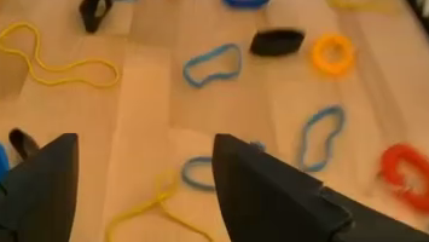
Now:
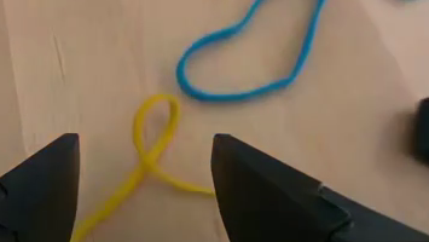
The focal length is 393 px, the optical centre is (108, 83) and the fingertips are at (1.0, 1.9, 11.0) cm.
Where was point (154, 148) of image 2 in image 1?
[162, 195]
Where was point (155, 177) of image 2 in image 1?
[158, 206]
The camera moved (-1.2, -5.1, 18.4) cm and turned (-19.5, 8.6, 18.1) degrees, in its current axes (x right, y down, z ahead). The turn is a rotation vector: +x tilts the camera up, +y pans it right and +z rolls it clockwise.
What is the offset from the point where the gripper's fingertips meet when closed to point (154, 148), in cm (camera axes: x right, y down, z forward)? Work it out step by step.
In image 1: (162, 195)
Lens distortion: small
Without the rotation = (162, 195) rotated by (19.5, -8.6, -18.1) degrees = (112, 48)
Disparity in y = 48 - 148 = -100 px
Pixels from centre = 48 - 83 = -35 px
Depth = (focal length · move down - pixels from centre · move ahead) / disparity = (393 · (-5.1) - (-35) · 18.4) / (-100) = (-2004.3 - (-644)) / (-100) = -1360.3 / (-100) = 13.6 cm
Right of the camera = (x - centre x) · depth / focal length = (154 - 108) · 13.6 / 393 = 1.6 cm
Down from the camera = (y - centre y) · depth / focal length = (148 - 83) · 13.6 / 393 = 2.2 cm
Offset = (right, down, depth) - fingertips = (1.6, 2.2, 13.6) - (1.0, 1.9, 11.0) = (0.6, 0.3, 2.6) cm
If I closed now, would that point be between the fingertips? no
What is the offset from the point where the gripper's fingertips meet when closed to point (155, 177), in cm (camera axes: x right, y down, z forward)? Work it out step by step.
In image 1: (158, 206)
Lens distortion: small
Without the rotation = (158, 206) rotated by (19.5, -8.6, -18.1) degrees = (112, 59)
Disparity in y = 59 - 177 = -118 px
Pixels from centre = 59 - 83 = -24 px
Depth = (focal length · move down - pixels from centre · move ahead) / disparity = (393 · (-5.1) - (-24) · 18.4) / (-118) = (-2004.3 - (-441.6)) / (-118) = -1562.7 / (-118) = 13.2 cm
Right of the camera = (x - centre x) · depth / focal length = (155 - 108) · 13.2 / 393 = 1.6 cm
Down from the camera = (y - centre y) · depth / focal length = (177 - 83) · 13.2 / 393 = 3.2 cm
Offset = (right, down, depth) - fingertips = (1.6, 3.2, 13.2) - (1.0, 1.9, 11.0) = (0.6, 1.3, 2.2) cm
If I closed now, would that point be between the fingertips? no
